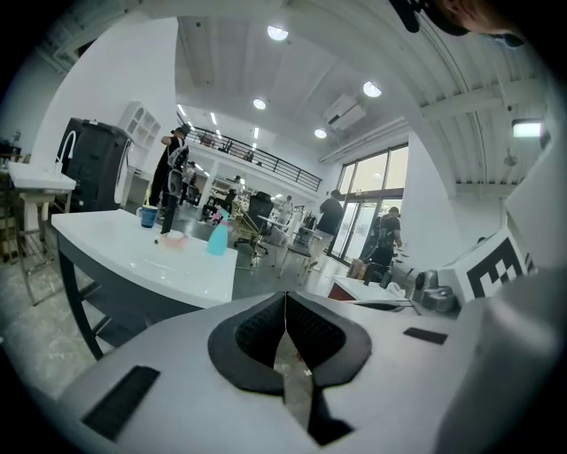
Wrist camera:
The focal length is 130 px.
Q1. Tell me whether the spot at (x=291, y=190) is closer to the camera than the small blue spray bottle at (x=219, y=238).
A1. Nope.

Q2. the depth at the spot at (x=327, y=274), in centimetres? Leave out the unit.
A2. 267.9

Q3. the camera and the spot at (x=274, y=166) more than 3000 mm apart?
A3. Yep.

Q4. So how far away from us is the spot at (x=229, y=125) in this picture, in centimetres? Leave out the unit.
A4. 477.4

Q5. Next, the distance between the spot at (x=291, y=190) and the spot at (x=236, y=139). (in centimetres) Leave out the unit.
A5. 347.1

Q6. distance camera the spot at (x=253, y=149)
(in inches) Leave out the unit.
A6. 214.5

